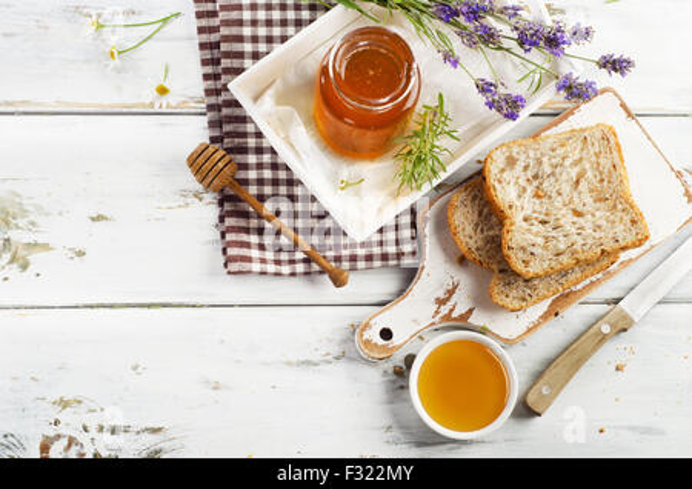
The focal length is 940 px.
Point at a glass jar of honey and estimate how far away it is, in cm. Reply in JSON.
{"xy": [366, 93], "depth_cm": 68.5}
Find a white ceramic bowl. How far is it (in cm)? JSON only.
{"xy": [477, 340], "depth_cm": 71.8}
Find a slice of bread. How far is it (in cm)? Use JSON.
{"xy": [562, 200], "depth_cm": 72.8}
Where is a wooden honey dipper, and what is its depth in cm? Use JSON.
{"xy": [223, 177], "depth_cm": 70.9}
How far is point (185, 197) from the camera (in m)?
0.747
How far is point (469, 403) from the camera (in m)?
0.721
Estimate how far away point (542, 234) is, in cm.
72.3
